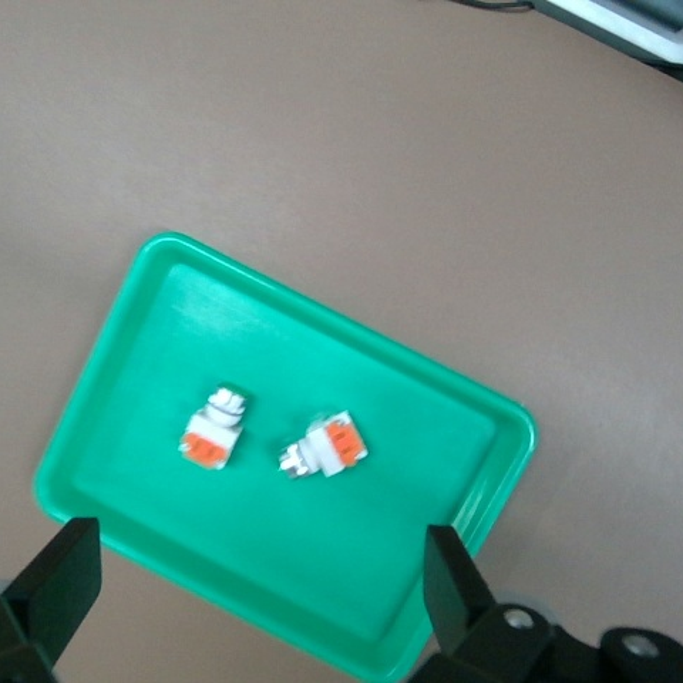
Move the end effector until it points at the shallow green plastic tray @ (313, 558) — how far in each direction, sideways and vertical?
2.3 cm right / 13.8 cm down
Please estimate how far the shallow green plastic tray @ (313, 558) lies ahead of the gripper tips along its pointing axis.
28.1 cm
